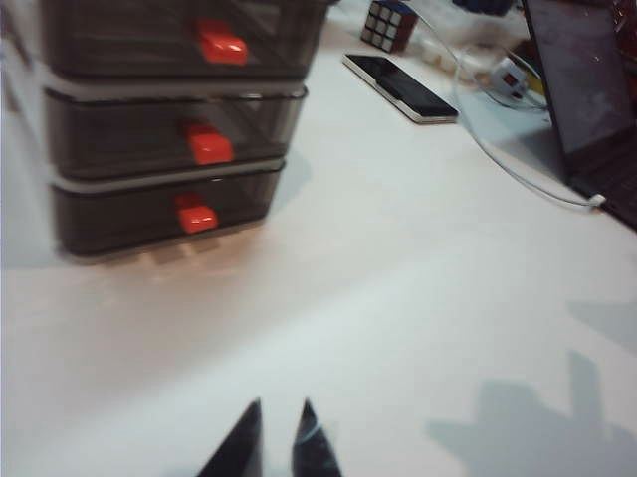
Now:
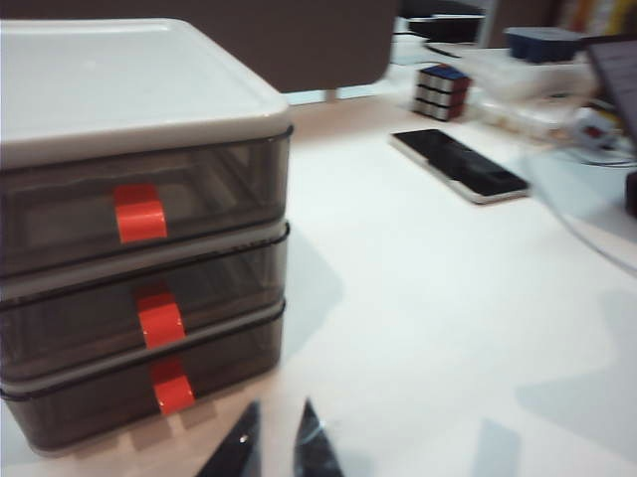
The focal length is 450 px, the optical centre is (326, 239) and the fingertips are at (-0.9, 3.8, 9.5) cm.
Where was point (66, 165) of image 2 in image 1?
out of view
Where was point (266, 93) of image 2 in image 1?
out of view
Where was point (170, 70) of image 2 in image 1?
out of view
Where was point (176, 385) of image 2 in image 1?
[201, 211]
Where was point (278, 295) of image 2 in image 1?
[285, 150]
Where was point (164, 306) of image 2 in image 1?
[212, 134]
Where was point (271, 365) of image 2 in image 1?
[261, 215]
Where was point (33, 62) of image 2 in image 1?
out of view
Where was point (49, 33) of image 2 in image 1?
out of view
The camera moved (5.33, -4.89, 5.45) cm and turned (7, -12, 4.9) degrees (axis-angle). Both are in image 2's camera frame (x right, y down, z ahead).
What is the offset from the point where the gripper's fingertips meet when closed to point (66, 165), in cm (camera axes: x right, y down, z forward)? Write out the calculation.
Match in image 1: out of view, so can't triangulate
Depth by eye ~ 14.7 cm
Right of the camera = (x - centre x) * depth / focal length = (66 - 326) * 14.7 / 450 = -8.5 cm
Down from the camera = (y - centre y) * depth / focal length = (165 - 239) * 14.7 / 450 = -2.4 cm
From the fingertips = (right, down, depth) - fingertips = (-8.5, -2.4, 14.7) - (-0.9, 3.8, 9.5) = (-7.6, -6.2, 5.2) cm
Would the fingertips close on that exact spot? no
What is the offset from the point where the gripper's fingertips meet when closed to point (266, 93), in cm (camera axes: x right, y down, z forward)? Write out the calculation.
Match in image 1: out of view, so can't triangulate
Depth by eye ~ 19.1 cm
Right of the camera = (x - centre x) * depth / focal length = (266 - 326) * 19.1 / 450 = -2.5 cm
Down from the camera = (y - centre y) * depth / focal length = (93 - 239) * 19.1 / 450 = -6.2 cm
From the fingertips = (right, down, depth) - fingertips = (-2.5, -6.2, 19.1) - (-0.9, 3.8, 9.5) = (-1.6, -10.0, 9.6) cm
Would the fingertips close on that exact spot? no
